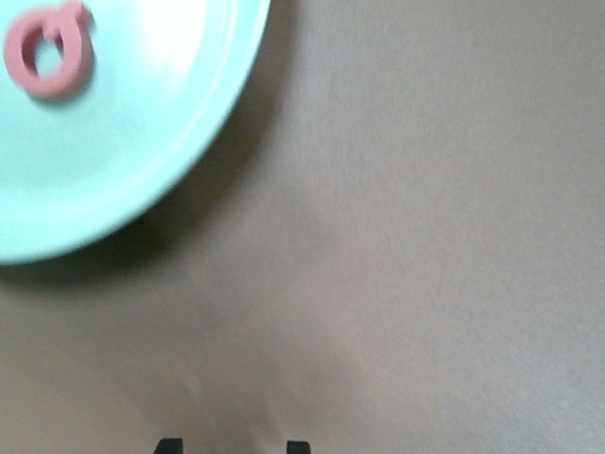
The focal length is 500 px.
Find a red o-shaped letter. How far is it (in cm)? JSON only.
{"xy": [62, 26], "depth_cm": 18.1}
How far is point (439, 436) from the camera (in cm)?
17.6
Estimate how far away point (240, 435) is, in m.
0.189
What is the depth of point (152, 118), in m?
0.183
